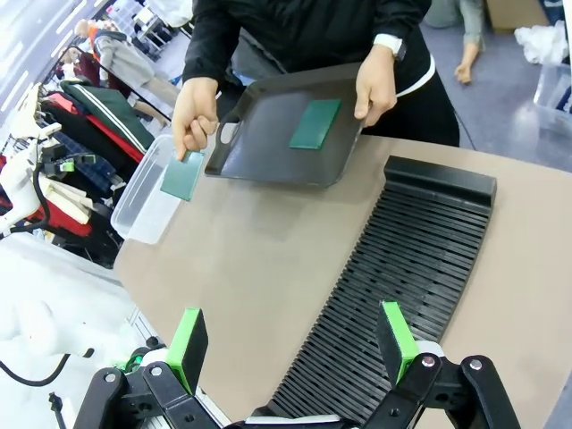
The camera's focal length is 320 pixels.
> What's the range from the camera to the tray PCB at [315, 123]?
approximately 61.1 cm
> How far does the camera sit from the spot at [266, 298]?
approximately 57.5 cm
> What's the spatial distance between the held PCB at [182, 176] and the tray PCB at [315, 123]?
approximately 27.0 cm
